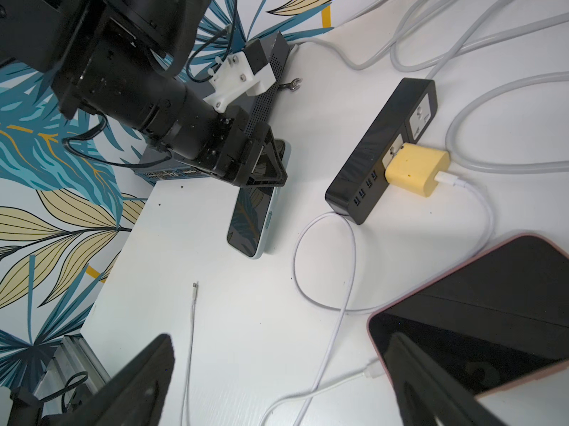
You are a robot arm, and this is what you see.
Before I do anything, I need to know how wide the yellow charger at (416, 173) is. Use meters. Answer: Roughly 0.043 m.
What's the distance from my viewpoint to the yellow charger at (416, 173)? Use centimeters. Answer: Approximately 23.4 cm.
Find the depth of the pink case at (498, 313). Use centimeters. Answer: Maybe 17.4 cm.
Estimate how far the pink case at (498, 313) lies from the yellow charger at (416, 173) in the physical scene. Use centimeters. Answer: I'd say 12.2 cm.
